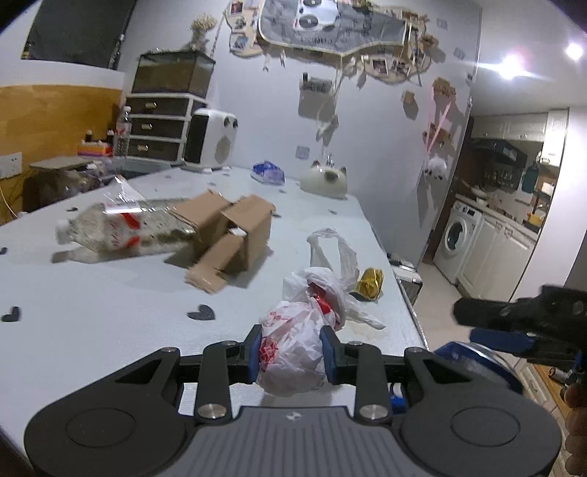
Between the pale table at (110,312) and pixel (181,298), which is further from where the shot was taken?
pixel (181,298)

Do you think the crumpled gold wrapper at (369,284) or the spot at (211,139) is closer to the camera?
the crumpled gold wrapper

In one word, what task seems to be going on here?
Tidying

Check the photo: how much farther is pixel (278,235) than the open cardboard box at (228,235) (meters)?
0.07 metres

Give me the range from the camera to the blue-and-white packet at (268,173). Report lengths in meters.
0.92 metres

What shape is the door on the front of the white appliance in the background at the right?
The door on the front of the appliance is round.

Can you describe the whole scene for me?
A white surface holds an open cardboard box, crumpled plastic packaging and a few other loose items, with black gripper parts in the foreground. Behind it are dark drawers and a pale wall with things hanging on it. To the right, a room with white cabinets and a front-loading appliance can be seen.

